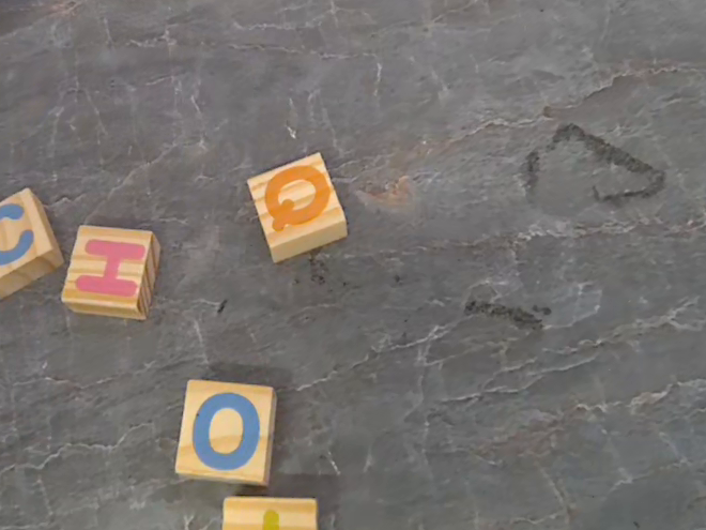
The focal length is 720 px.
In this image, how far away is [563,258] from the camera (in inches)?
10.84

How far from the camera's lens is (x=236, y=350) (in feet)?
0.857

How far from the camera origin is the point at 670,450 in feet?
0.820

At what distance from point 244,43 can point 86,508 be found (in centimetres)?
19.2

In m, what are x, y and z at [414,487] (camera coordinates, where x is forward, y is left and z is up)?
(0.244, -0.018, -0.069)

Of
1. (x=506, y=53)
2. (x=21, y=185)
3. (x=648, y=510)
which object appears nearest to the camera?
(x=648, y=510)

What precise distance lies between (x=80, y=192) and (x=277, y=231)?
9.0 cm

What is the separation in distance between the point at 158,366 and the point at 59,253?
59mm

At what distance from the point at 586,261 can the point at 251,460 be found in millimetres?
137

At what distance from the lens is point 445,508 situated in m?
0.242

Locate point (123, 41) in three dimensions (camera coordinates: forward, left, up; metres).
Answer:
(0.317, 0.106, 0.095)

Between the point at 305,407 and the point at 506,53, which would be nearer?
the point at 305,407

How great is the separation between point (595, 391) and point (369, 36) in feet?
0.530

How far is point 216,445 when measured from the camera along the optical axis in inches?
9.23

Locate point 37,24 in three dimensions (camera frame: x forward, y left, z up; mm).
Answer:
(322, 151, 107)

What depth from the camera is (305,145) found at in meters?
0.295

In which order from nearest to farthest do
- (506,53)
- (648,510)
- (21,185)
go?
(648,510) < (21,185) < (506,53)

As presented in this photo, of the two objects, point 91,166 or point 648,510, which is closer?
point 648,510

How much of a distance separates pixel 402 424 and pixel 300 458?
0.037 metres

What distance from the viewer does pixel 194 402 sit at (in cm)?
24.0

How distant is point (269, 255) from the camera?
0.276 metres

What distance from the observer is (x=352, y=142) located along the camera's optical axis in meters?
0.295
